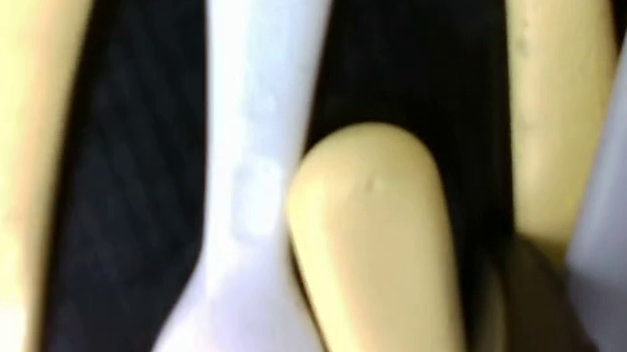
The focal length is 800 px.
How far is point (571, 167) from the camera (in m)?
0.113
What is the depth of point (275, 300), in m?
0.120
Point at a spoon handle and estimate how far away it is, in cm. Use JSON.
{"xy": [562, 55], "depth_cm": 10.9}
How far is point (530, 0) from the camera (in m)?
0.107
